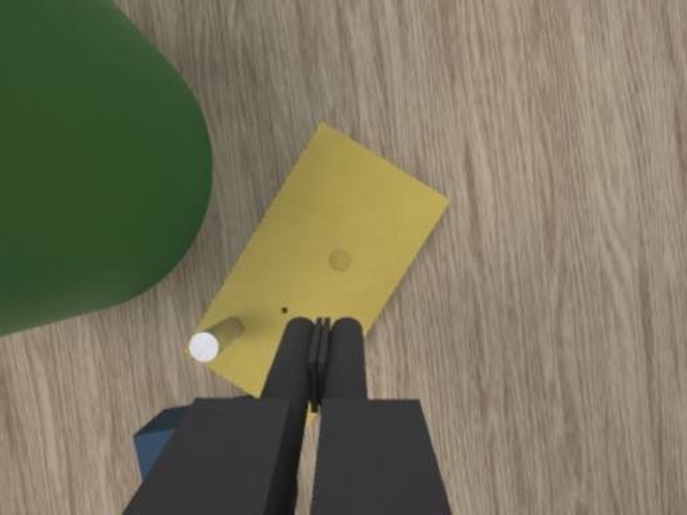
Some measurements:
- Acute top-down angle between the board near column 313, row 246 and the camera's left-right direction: 58°
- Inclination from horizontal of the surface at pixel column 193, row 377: 0°
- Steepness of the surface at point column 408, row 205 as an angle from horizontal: 0°
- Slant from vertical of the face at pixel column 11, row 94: 1°
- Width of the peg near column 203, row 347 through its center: 1.6 centimeters
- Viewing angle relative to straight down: 2°
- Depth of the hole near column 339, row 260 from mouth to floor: 0.4 centimeters
